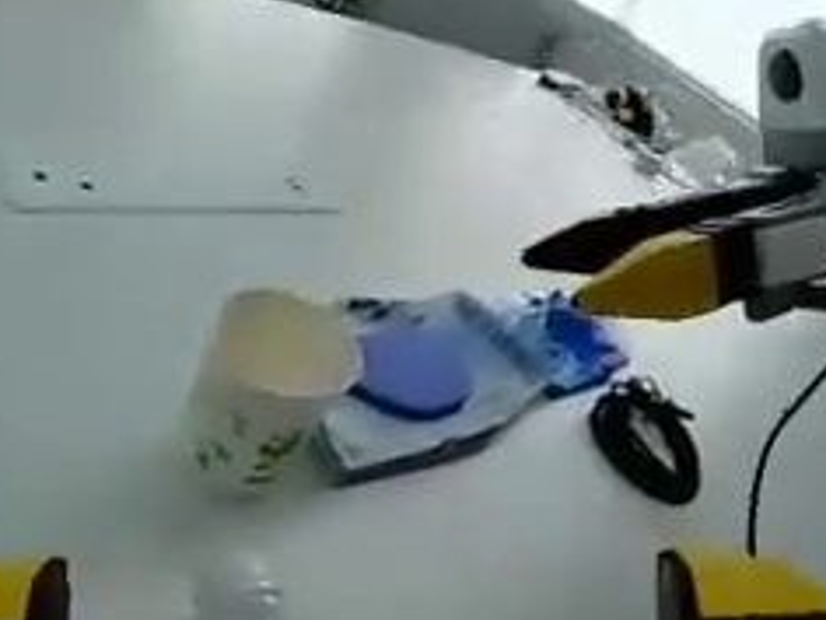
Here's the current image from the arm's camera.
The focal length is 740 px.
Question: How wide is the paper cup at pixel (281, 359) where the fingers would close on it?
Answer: I'd put it at 5.2 cm.

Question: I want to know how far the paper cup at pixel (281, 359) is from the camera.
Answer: 32.0 cm, roughly.

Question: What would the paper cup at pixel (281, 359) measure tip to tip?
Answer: Roughly 9.6 cm.

